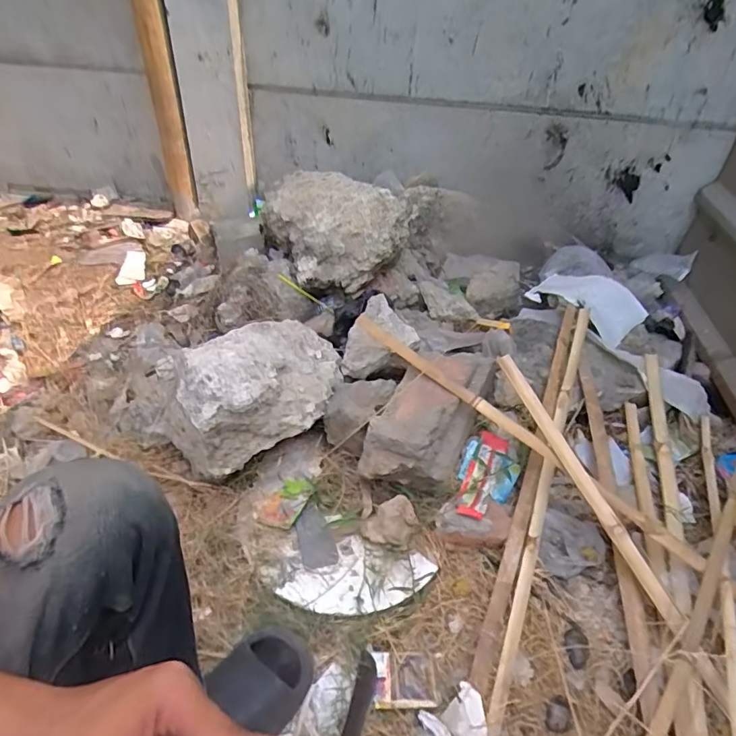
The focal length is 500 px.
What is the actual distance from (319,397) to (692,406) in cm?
81.9

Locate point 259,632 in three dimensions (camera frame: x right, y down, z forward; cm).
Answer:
(-15.8, 38.4, 72.0)

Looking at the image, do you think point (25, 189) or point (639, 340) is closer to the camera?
point (639, 340)

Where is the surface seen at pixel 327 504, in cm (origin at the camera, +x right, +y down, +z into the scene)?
(-7.2, 24.3, 88.5)

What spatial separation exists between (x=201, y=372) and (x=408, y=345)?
40.7 centimetres

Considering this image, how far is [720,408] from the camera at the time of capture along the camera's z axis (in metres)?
1.105

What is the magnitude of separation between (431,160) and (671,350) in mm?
808

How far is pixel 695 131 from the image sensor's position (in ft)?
4.139

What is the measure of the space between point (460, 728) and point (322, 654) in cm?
21.5

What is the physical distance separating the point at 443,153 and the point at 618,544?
1095 mm

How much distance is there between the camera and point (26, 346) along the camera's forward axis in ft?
3.724

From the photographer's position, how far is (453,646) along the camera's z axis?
0.756 meters

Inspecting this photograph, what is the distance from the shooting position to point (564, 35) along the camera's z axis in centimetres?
118.8

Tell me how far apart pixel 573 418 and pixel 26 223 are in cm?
165.1

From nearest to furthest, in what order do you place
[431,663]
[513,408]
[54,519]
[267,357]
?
[54,519] → [431,663] → [267,357] → [513,408]

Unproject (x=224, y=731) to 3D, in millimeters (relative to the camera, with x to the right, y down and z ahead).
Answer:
(-76, 192, 262)

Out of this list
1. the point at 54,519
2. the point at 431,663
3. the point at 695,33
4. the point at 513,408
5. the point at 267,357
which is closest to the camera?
the point at 54,519

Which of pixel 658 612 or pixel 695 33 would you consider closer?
pixel 658 612

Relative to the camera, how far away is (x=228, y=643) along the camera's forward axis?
2.452ft

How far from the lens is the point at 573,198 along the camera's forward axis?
1429 mm

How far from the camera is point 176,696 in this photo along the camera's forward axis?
0.267 metres

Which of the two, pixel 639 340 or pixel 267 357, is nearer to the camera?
pixel 267 357

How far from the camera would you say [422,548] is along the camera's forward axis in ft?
2.785
